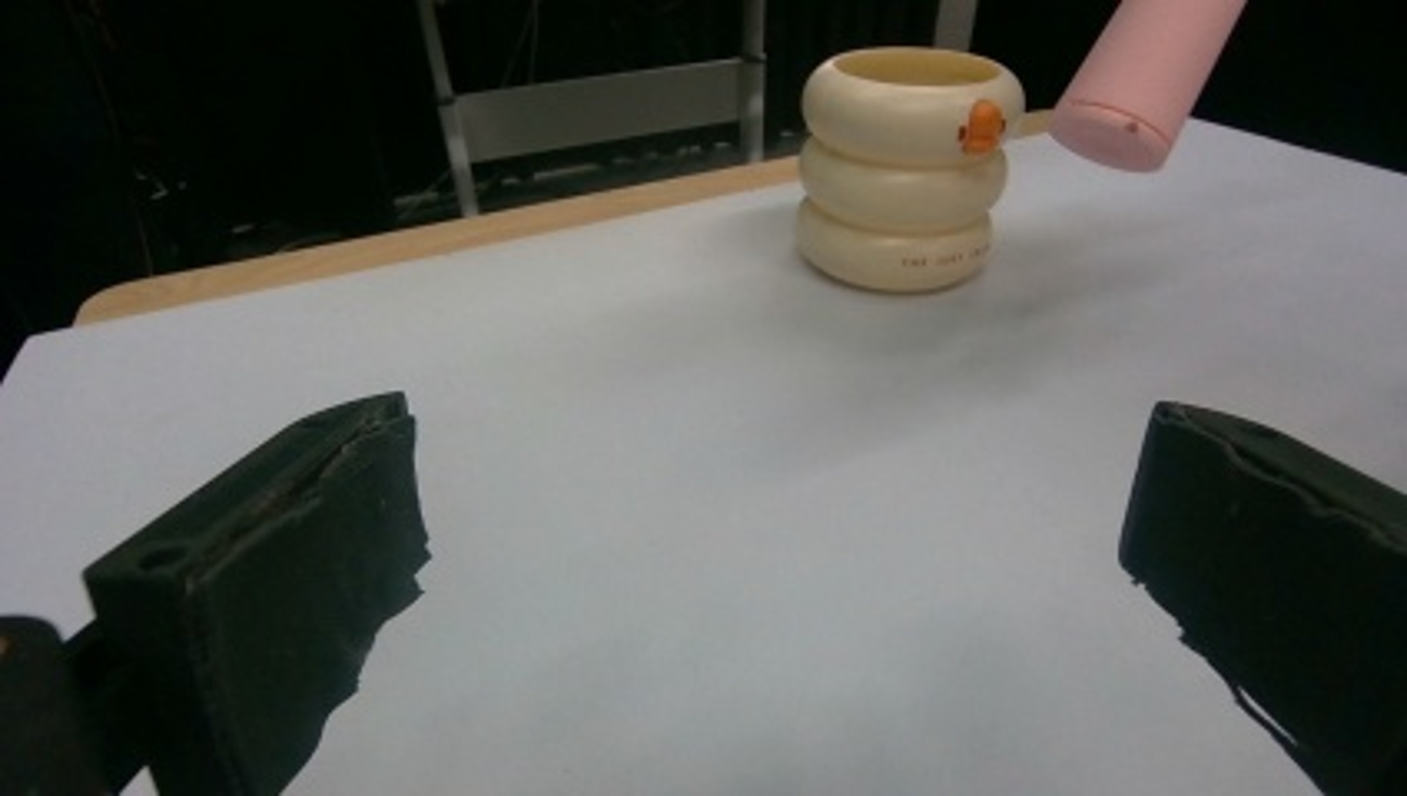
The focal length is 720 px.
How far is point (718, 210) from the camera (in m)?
0.447
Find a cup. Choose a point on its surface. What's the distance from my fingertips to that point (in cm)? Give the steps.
Where the fingertips would meet: at (769, 440), depth ~ 11.2 cm
Cup: at (904, 164), depth ~ 31.9 cm
Ahead = object depth - fingertip depth = 31.9 - 11.2 = 20.7 cm
Right of the fingertips ~ 8.0 cm
Down from the fingertips ~ -11.1 cm
Straight-line distance = sqrt(ahead**2 + right**2 + down**2) = sqrt(20.7**2 + 8.0**2 + (-11.1)**2) = 24.8 cm
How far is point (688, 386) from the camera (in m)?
0.299
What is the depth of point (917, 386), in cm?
29.7
